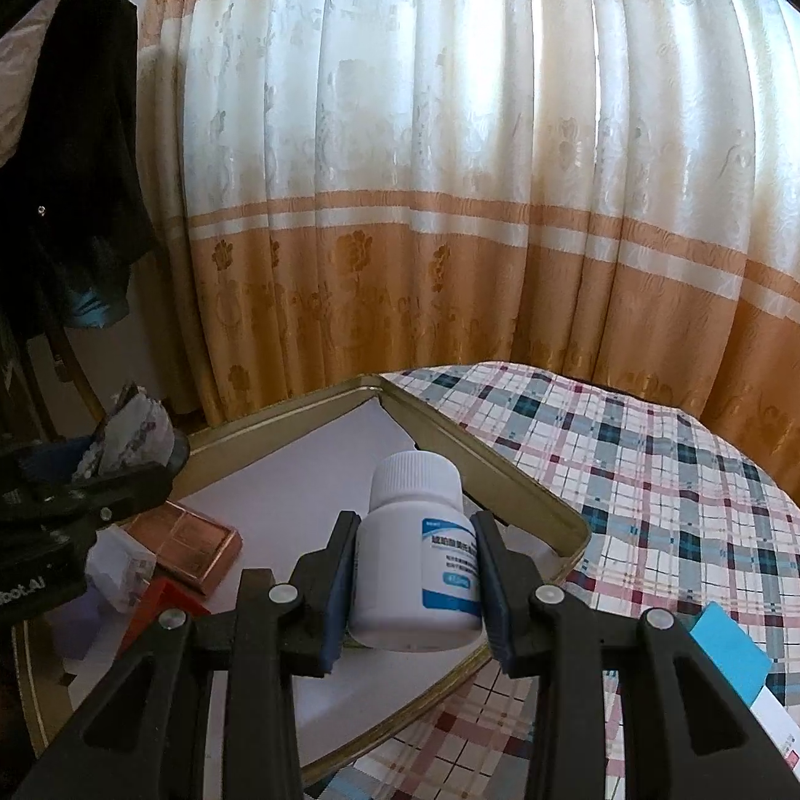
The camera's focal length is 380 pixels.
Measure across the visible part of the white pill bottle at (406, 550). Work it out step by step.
Physical size ≈ 3.2 cm
Edge pixels: (355, 545), (476, 557)
Size in pixels = sqrt((476 - 355)^2 + (557 - 545)^2) = 122 px
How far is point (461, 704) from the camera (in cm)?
14.2
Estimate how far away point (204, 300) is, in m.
0.855
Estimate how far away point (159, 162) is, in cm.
66.3
